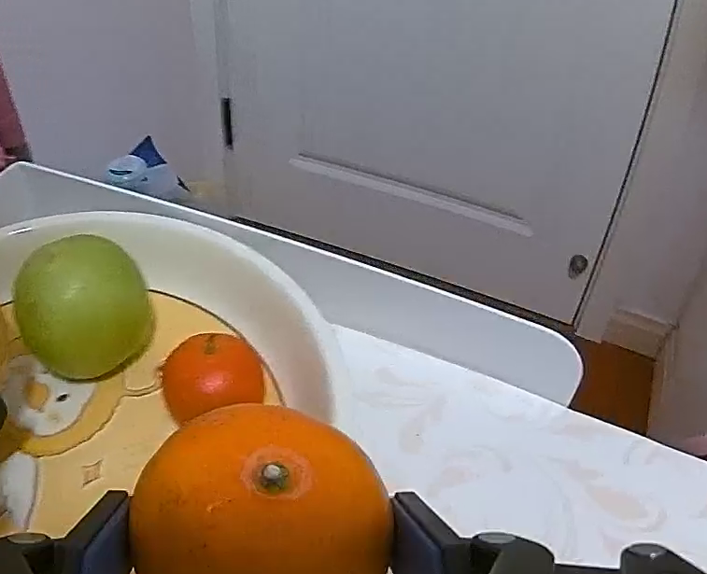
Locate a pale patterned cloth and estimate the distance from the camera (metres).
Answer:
(620,475), 0.244 metres

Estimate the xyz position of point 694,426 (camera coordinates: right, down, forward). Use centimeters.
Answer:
(50.9, 19.1, 92.6)

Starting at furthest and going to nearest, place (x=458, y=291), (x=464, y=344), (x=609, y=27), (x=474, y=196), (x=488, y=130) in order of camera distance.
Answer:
(x=458, y=291) > (x=474, y=196) > (x=488, y=130) > (x=609, y=27) > (x=464, y=344)

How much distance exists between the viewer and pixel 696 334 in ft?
3.53

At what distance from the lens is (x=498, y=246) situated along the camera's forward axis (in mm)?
1312

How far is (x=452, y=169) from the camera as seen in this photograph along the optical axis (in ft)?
4.08

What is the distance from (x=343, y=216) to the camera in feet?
4.64

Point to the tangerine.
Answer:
(213,374)

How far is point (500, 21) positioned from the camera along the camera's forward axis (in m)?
1.02

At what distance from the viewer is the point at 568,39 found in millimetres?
996

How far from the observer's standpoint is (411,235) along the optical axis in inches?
54.25

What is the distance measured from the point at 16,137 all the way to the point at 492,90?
839 millimetres

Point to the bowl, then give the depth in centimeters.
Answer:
[302,318], 24.9 centimeters

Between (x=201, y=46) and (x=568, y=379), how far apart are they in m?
1.16

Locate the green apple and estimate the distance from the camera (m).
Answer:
[79,303], 0.226 m

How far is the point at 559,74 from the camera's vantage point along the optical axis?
1.04 meters

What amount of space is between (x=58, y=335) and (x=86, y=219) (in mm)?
68

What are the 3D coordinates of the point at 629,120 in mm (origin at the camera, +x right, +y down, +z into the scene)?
(446, -270, 1038)

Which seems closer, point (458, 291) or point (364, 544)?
point (364, 544)

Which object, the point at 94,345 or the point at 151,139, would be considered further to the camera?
the point at 151,139

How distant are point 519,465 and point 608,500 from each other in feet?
0.12
